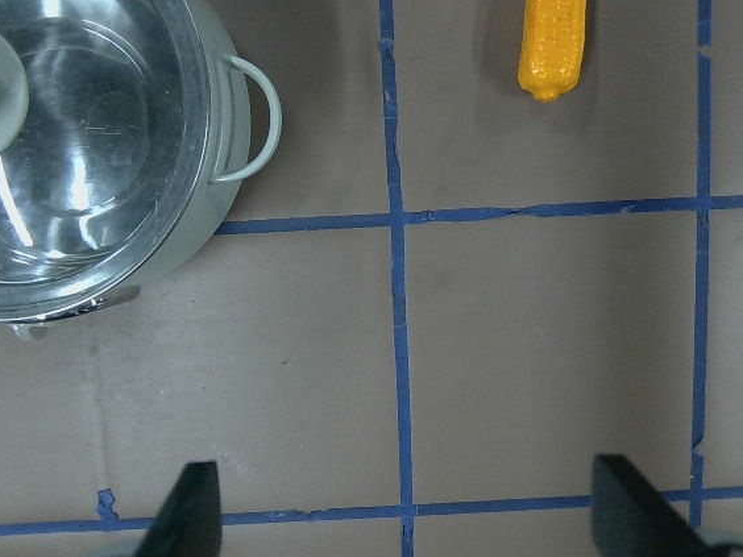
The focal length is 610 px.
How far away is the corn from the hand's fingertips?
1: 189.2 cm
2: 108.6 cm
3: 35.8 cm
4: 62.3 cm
3: 35.8 cm
